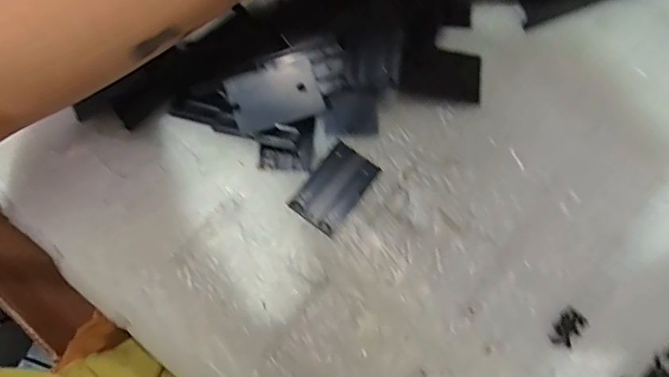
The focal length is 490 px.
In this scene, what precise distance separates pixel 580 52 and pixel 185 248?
29.9 cm

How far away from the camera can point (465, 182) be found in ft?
1.05

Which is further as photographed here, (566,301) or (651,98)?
(651,98)

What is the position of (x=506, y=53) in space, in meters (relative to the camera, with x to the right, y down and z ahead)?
(0.119, -0.093, 0.341)

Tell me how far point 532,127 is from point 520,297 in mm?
113

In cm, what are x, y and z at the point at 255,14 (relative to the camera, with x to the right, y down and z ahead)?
(-5.1, -11.3, 32.0)

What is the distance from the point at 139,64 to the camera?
0.25 meters

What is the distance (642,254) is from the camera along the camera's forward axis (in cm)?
30.6

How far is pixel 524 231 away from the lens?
31.3cm

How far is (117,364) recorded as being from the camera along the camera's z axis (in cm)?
37.9

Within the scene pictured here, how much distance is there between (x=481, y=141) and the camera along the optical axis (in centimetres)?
32.7

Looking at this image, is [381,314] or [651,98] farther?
[651,98]

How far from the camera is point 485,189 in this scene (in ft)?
1.05

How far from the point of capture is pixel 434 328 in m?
0.30

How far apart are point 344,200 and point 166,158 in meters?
0.12

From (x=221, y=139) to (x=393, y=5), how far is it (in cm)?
14.2

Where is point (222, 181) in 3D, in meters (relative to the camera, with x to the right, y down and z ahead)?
(-0.072, -0.004, 0.318)

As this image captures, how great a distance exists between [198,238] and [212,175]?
0.136ft

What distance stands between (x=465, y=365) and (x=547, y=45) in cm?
22.3

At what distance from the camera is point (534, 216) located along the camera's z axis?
316 millimetres

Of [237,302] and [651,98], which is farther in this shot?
[651,98]
